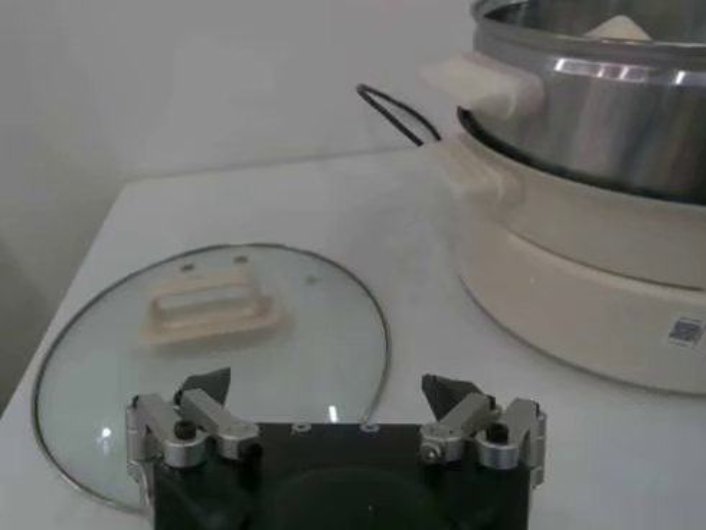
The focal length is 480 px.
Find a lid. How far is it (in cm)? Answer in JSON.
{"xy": [260, 310], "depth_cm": 37.3}
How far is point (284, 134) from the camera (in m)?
0.641
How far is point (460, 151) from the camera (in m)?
0.352
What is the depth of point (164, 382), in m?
0.365
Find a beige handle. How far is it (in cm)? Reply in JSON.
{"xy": [208, 304], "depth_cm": 37.2}
